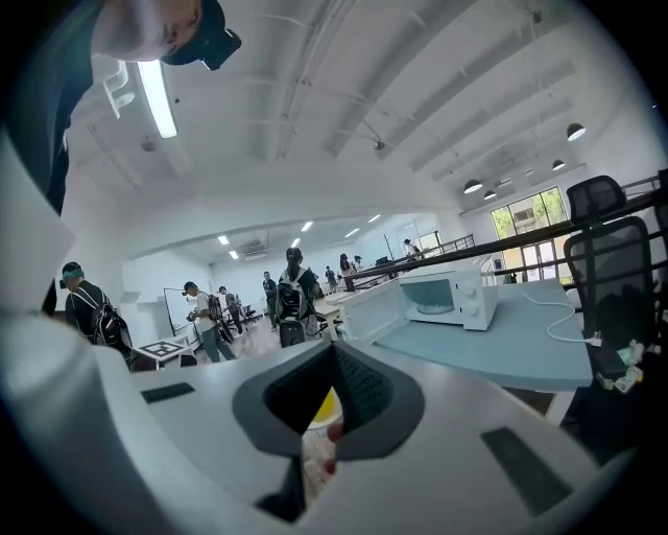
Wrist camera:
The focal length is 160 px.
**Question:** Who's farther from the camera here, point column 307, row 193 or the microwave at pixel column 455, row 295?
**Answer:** point column 307, row 193

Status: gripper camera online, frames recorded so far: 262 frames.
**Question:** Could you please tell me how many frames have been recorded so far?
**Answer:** So far, 262 frames have been recorded.

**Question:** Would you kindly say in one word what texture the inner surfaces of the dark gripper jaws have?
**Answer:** Textured

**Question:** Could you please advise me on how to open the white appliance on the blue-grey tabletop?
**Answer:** Steady the body of the appliance and open its door gently so that it doesn't slide on the table.

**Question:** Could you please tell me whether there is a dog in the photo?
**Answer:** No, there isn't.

